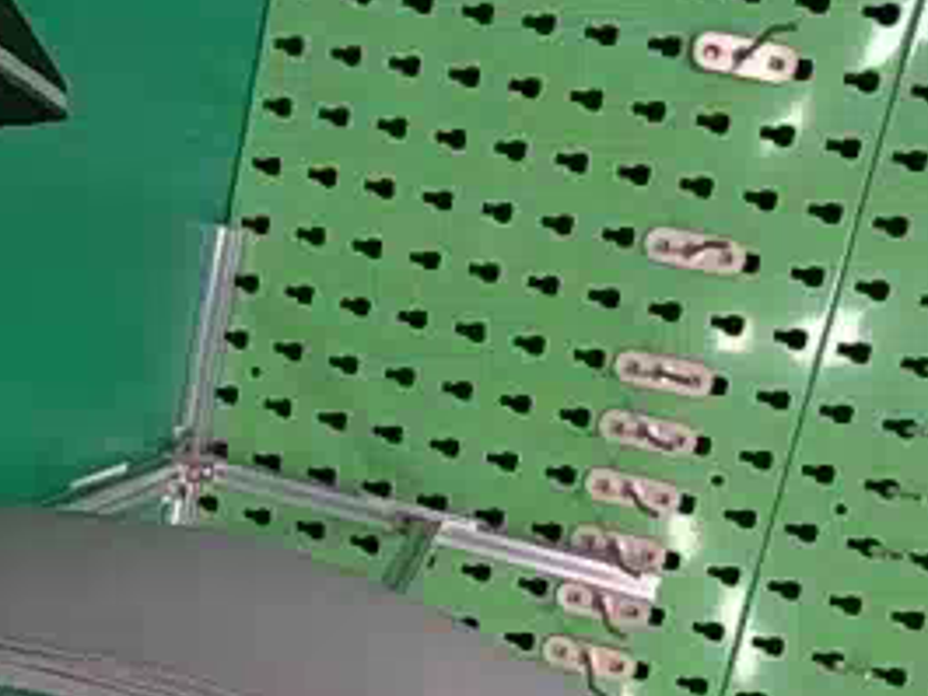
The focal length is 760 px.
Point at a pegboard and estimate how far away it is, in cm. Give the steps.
Pixel: (495, 127)
Opposite edges: (261, 236), (804, 388)
Apparent size = sqrt((804 - 261)**2 + (388 - 236)**2) = 564 px
True size ~ 45.7 cm
Depth = focal length * true size / apparent size = 760 * 45.7 / 564 = 61.6 cm
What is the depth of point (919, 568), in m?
0.596
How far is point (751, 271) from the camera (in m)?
0.595
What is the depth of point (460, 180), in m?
0.609
